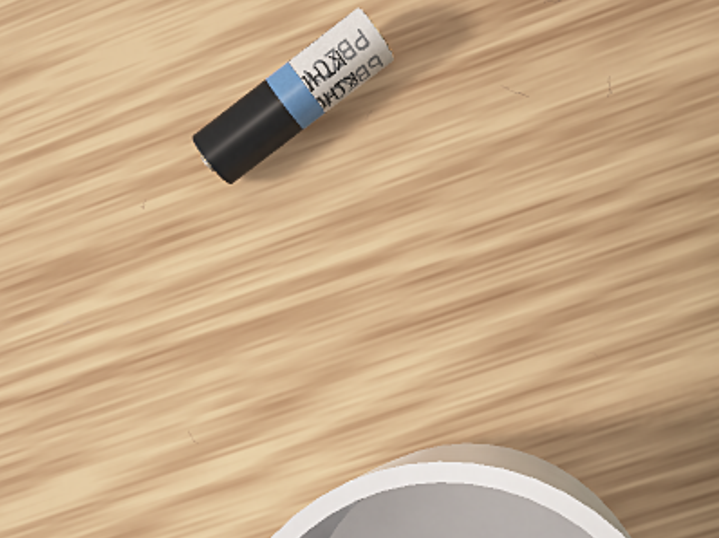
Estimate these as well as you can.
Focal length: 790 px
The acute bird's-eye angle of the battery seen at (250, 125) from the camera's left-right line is 35°.
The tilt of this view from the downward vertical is 15°.
